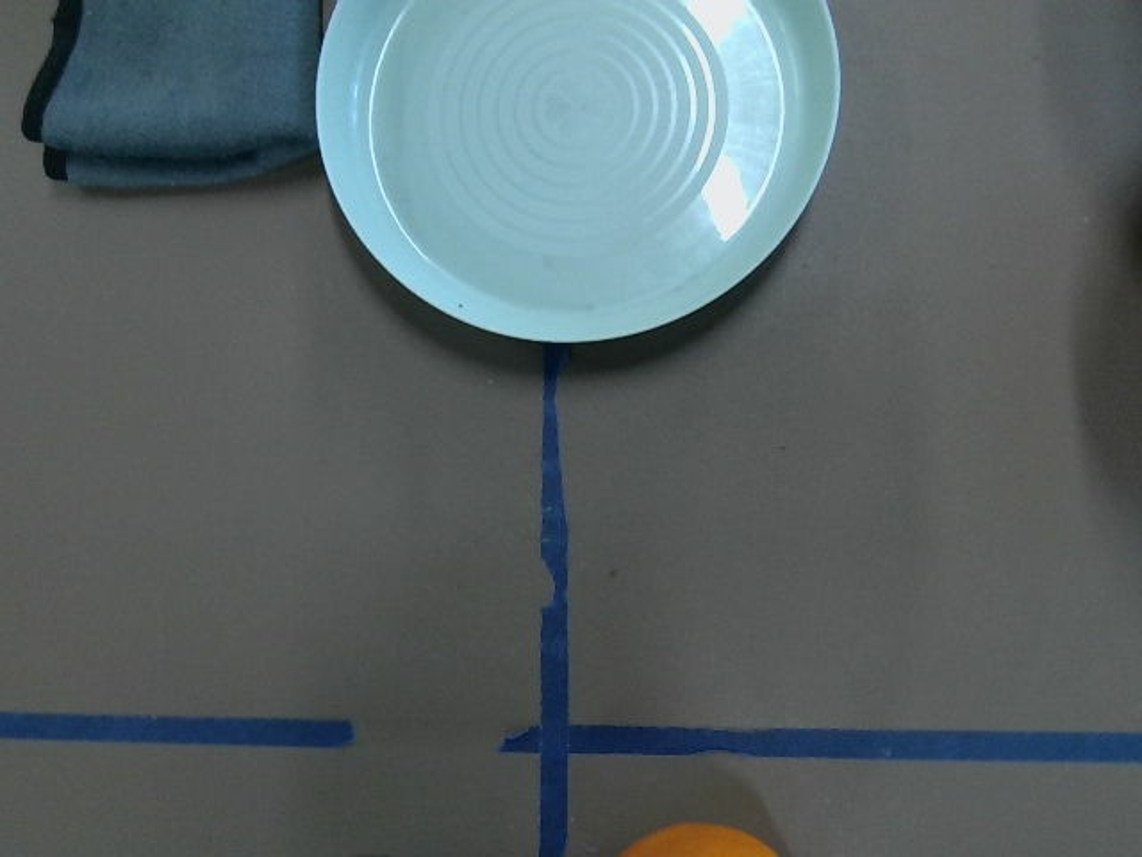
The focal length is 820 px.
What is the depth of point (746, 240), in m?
0.294
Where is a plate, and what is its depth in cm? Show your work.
Pixel: (568, 170)
Edges: (327, 170), (821, 170)
Apparent size = 821 - 327 = 494 px
Actual size: about 17.7 cm
Distance from the camera = focal length * actual size / apparent size = 820 * 17.7 / 494 = 29.4 cm
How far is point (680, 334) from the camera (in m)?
0.301
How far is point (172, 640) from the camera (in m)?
0.303
